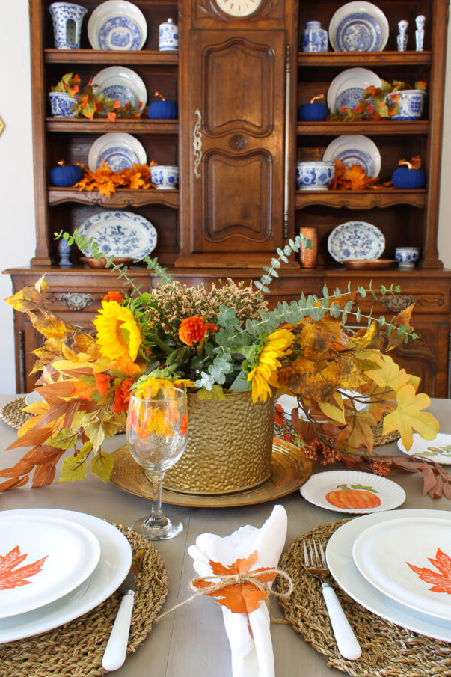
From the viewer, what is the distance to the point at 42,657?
50 centimetres

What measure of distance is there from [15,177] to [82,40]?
2.40ft

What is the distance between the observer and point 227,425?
0.79m

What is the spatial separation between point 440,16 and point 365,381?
7.90ft

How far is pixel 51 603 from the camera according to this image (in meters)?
0.53

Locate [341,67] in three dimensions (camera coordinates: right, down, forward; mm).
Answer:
(551, -1287, 2871)

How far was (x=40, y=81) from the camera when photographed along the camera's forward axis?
2.63m

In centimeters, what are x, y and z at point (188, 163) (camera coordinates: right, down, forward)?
(-16, -77, 265)

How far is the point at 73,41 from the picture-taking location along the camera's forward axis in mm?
2680

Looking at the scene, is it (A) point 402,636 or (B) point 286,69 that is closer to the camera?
(A) point 402,636

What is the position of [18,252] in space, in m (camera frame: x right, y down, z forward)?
(-1.05, -0.44, 3.08)

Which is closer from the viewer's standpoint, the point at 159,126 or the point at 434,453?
the point at 434,453

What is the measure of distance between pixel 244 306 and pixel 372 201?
6.81 ft

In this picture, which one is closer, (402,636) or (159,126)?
(402,636)

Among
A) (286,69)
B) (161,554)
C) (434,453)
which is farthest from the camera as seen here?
(286,69)

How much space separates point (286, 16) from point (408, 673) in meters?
2.62

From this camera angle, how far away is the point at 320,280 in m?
2.61

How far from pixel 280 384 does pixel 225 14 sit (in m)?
2.25

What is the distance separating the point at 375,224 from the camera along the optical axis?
120 inches

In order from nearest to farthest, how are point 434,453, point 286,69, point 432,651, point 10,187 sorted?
point 432,651 → point 434,453 → point 286,69 → point 10,187

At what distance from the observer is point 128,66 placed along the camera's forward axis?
2.87m

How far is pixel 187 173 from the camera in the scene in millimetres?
2657

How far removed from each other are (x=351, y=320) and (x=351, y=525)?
1.97 metres
